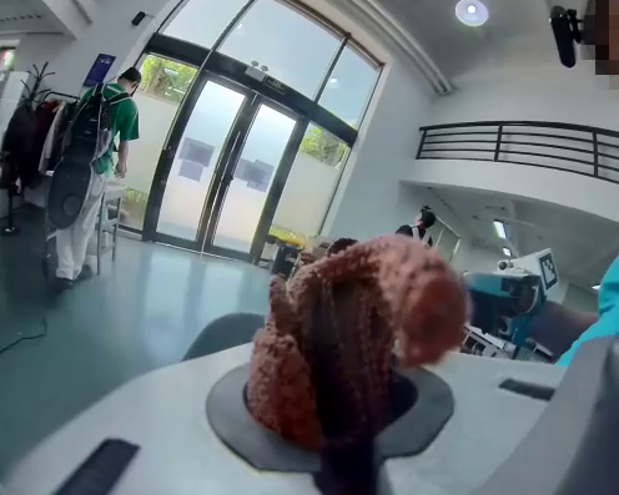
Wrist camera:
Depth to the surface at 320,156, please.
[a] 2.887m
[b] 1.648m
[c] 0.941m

a

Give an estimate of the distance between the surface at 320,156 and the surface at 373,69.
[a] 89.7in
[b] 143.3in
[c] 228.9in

a

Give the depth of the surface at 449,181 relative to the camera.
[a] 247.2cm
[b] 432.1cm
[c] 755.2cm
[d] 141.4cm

a

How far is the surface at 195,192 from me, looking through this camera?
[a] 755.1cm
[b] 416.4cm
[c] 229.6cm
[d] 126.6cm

c

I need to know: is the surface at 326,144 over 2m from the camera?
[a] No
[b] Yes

b

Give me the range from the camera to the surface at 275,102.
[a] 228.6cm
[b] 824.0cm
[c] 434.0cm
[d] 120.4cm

a

